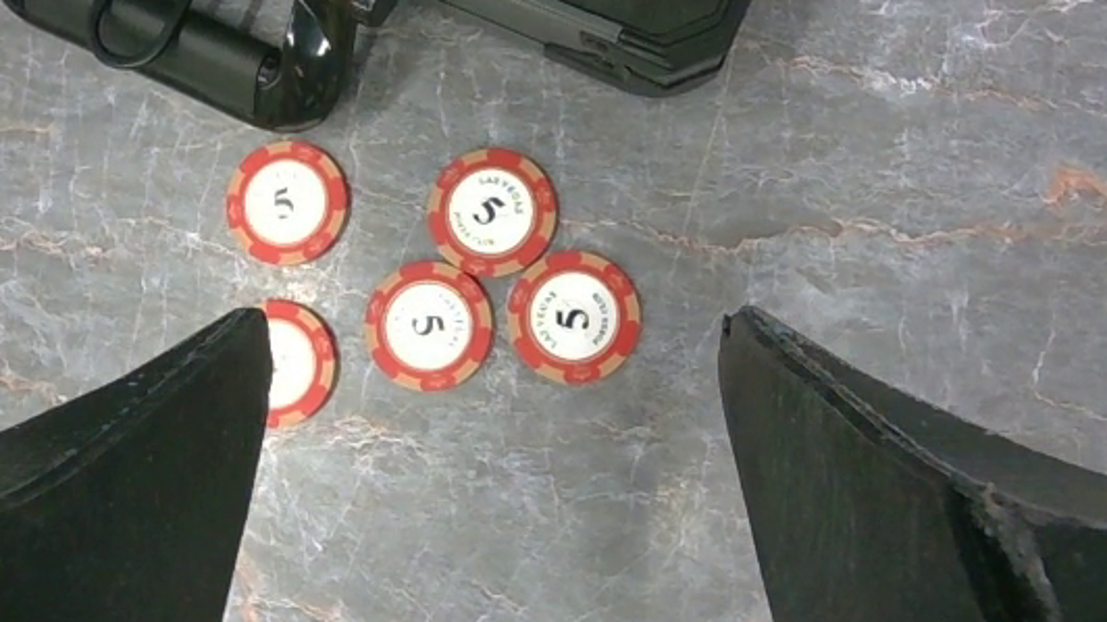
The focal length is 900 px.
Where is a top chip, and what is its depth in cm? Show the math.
Position in the image: (290, 188)
Edges: (288, 142), (288, 265)
Size in pixels = 265 - 142 = 123 px
True size ≈ 3.9 cm
Distance = focal length · true size / size in pixels = 900 · 3.9 / 123 = 28.5 cm
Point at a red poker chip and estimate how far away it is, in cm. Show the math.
Position in the image: (571, 302)
Edges: (508, 318), (641, 318)
Size in pixels = 641 - 508 = 133 px
True size ≈ 4.0 cm
Distance = focal length · true size / size in pixels = 900 · 4.0 / 133 = 27.1 cm
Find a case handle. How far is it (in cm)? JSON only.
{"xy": [271, 84], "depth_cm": 26.9}
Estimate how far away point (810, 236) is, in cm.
26.9
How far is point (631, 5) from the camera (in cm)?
22.9
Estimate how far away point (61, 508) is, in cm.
7.8
